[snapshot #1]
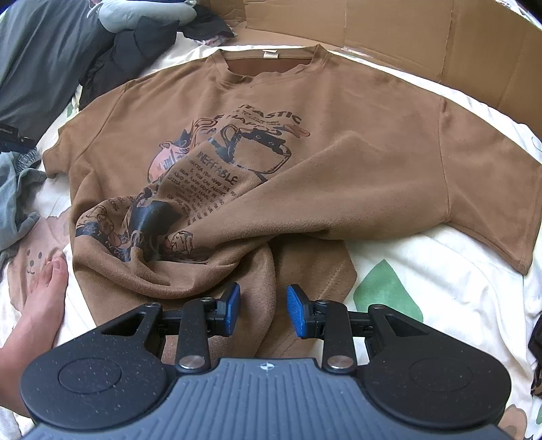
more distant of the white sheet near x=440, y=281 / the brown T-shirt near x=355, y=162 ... brown T-shirt
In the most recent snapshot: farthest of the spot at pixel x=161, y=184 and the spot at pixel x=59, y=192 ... spot at pixel x=59, y=192
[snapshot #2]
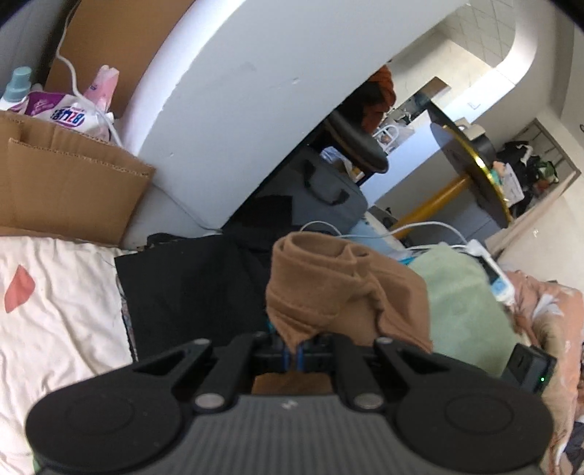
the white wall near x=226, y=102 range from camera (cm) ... 31
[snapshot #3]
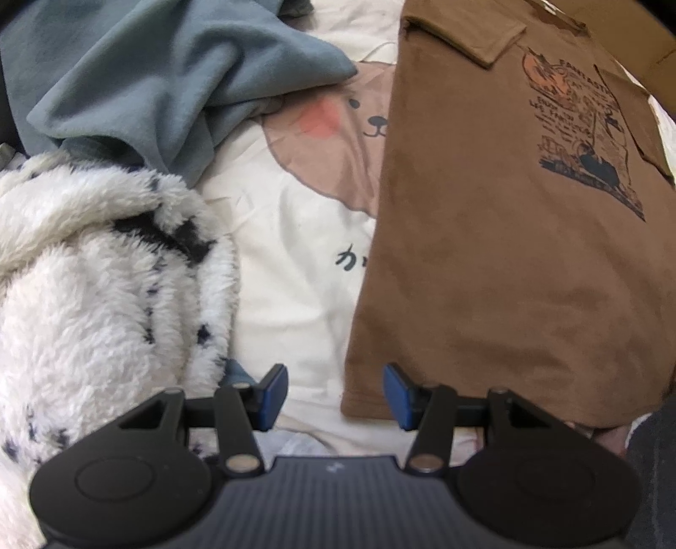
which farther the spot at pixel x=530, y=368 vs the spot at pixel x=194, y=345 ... spot at pixel x=530, y=368
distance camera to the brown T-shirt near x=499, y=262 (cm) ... 21
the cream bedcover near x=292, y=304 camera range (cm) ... 20
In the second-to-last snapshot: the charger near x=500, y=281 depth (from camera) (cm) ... 42
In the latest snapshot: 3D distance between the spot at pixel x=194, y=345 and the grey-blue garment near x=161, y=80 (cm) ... 19
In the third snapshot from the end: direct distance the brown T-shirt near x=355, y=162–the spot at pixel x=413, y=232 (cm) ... 8
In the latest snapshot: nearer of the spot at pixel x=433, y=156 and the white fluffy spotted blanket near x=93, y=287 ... white fluffy spotted blanket near x=93, y=287
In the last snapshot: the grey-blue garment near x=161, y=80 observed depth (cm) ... 16
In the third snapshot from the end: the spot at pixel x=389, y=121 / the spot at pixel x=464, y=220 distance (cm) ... 15
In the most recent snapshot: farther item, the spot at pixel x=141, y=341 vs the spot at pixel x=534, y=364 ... spot at pixel x=534, y=364
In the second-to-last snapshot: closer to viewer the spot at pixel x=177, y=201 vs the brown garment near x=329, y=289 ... brown garment near x=329, y=289
